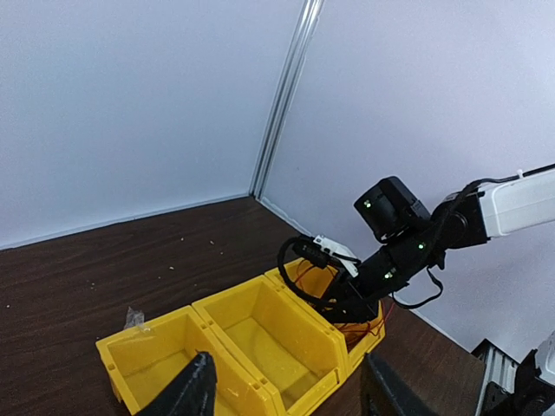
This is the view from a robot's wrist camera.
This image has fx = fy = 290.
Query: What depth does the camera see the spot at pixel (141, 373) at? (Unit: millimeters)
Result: 282 millimeters.
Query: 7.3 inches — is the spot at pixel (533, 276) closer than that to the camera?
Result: Nope.
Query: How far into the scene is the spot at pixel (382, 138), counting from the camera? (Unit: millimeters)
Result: 578 millimeters.
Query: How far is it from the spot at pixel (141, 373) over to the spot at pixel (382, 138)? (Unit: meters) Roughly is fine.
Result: 0.59 meters.
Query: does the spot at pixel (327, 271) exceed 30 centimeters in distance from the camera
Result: Yep.
